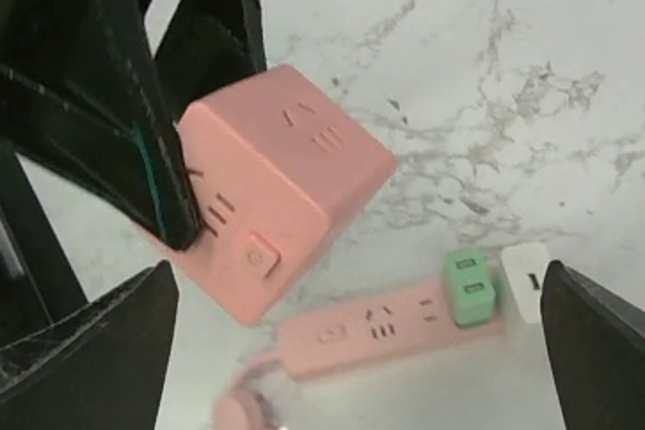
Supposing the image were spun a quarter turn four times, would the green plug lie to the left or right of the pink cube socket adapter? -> right
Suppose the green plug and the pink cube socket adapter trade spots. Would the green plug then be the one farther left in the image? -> yes
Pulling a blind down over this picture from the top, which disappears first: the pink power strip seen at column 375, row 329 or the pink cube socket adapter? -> the pink cube socket adapter
